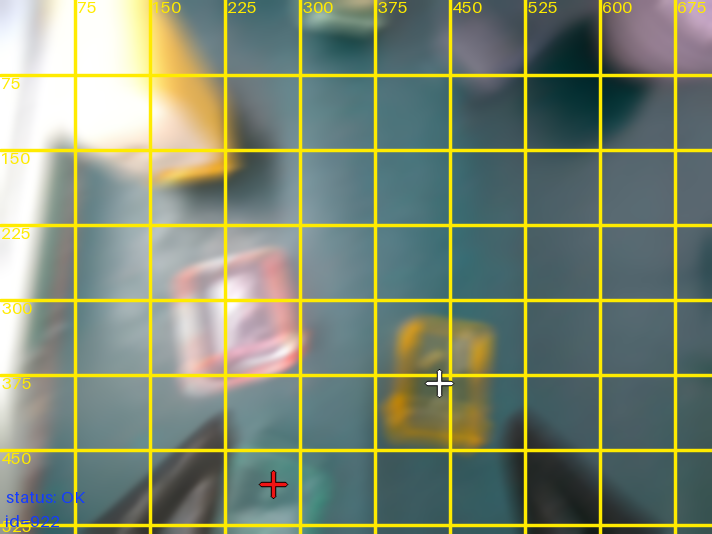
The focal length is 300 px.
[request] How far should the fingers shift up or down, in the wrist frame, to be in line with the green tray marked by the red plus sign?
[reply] The up/down move of the end effector in its own frame that lines it up with the green tray marked by the red plus sign is 10.6cm down.
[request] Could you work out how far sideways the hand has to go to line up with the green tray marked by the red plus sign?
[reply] The arm's lateral step to align the jaws with the green tray marked by the red plus sign is 5.5cm to the left.
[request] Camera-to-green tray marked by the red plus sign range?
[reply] The green tray marked by the red plus sign sits 18.1cm from the camera.
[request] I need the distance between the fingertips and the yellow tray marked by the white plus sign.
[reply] From the fingertips, the distance to the yellow tray marked by the white plus sign comes to 11.6cm.
